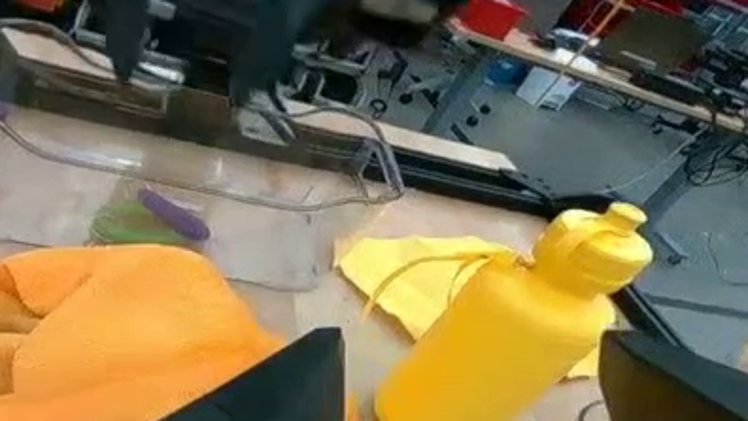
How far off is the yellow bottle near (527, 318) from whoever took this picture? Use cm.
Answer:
31.6
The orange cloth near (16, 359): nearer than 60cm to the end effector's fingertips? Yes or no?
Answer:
Yes
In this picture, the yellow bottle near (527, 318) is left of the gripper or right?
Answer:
right
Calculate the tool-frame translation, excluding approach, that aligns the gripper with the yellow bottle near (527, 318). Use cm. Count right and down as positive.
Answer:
4.8, 8.5
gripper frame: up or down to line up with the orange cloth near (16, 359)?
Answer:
down
